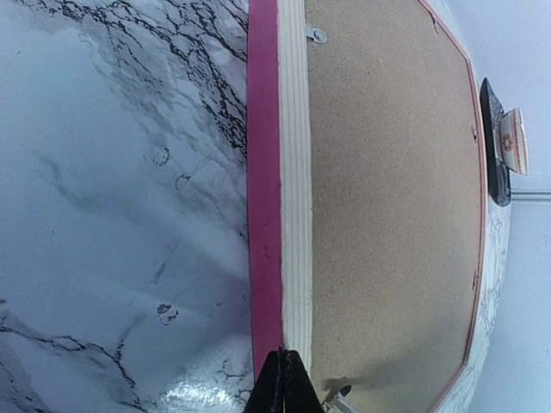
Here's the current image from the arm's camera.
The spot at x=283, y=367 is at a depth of 3.1 in.
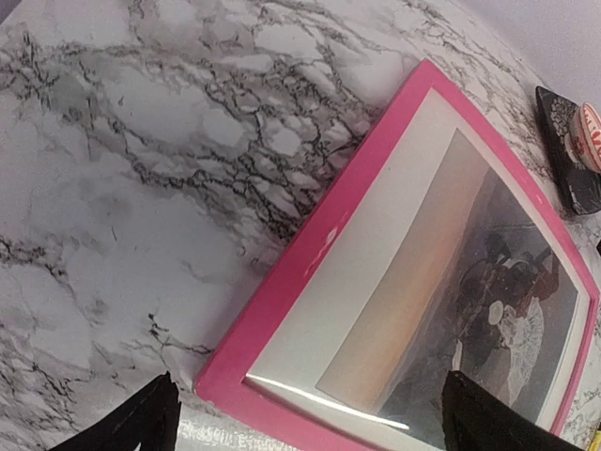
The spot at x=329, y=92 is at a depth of 9.3 in.
